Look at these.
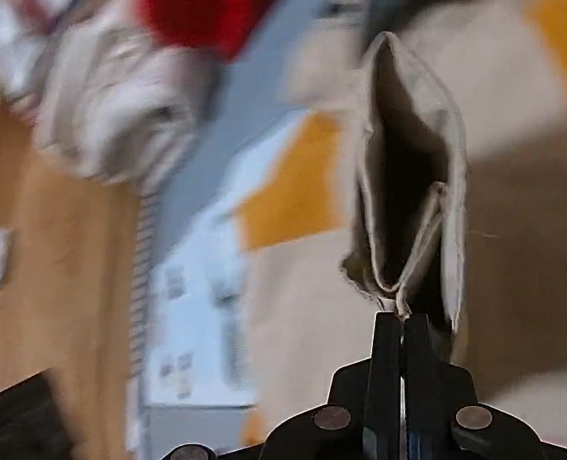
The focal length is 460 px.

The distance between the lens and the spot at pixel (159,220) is 45.6 in.
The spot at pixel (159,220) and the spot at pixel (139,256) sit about 6.1 in from each other.
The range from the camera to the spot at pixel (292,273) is 14.6 in.
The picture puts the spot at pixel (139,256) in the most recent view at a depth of 49.2 in.
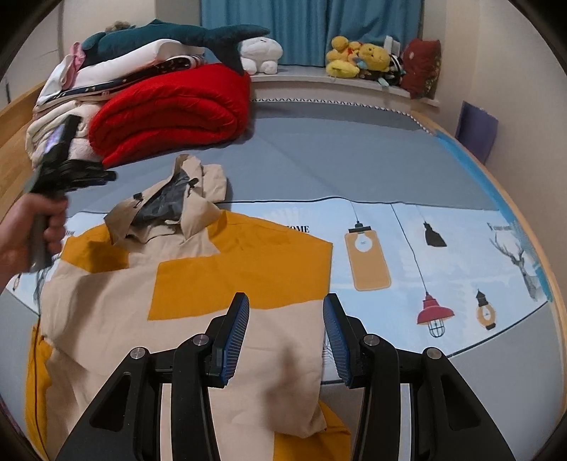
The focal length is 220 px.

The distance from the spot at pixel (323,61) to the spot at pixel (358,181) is 55.8 in.
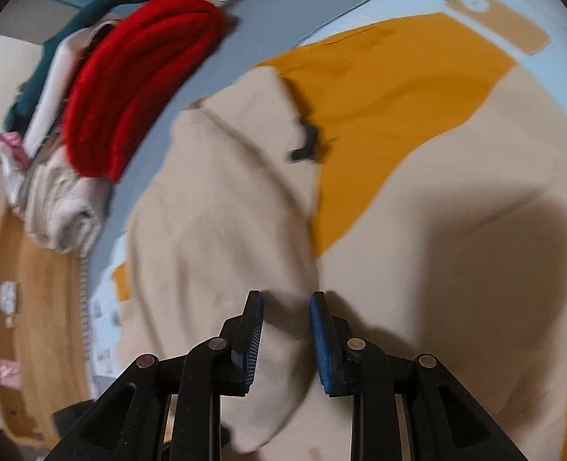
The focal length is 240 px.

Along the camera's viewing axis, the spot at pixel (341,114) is 5.8 in out.
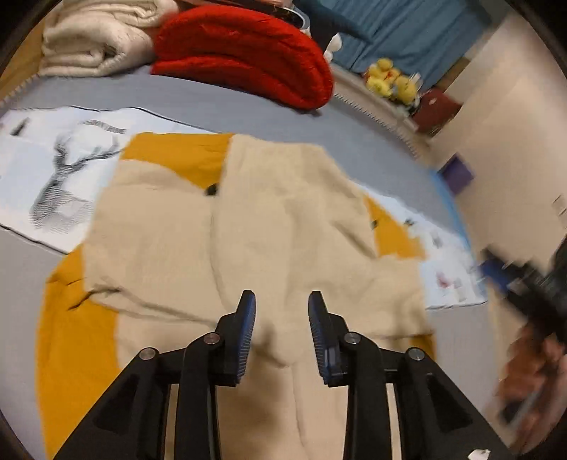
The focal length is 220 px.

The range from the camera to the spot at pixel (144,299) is 7.1 in.
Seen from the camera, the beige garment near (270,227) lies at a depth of 11.9 in.
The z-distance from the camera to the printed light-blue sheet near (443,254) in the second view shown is 13.2 in.
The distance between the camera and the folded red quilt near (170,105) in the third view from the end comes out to 18.4 in.
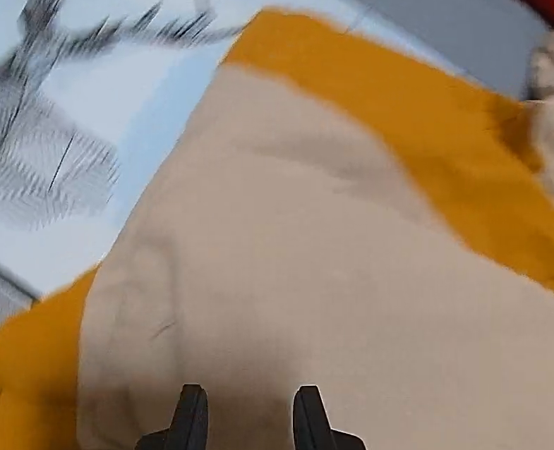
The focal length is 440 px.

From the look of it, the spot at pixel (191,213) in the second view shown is 12.6 in from the camera.
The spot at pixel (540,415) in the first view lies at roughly 6.4 in from the camera.
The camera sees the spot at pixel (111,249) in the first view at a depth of 47.8 in.
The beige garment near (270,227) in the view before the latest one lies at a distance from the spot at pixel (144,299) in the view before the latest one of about 7.4 in.
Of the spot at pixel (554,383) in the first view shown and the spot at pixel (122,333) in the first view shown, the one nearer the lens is the spot at pixel (554,383) in the first view shown.
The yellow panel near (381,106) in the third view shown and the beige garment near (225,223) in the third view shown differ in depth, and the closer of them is the yellow panel.
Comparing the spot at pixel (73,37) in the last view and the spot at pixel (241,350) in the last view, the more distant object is the spot at pixel (73,37) in the last view.
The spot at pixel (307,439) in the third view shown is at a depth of 4.2 in.
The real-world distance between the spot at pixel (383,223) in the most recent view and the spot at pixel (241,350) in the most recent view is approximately 3.5 in.
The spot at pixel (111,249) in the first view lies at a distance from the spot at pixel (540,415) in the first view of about 47.3 in.
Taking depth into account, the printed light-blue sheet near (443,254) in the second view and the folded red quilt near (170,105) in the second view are 29.7 in apart.
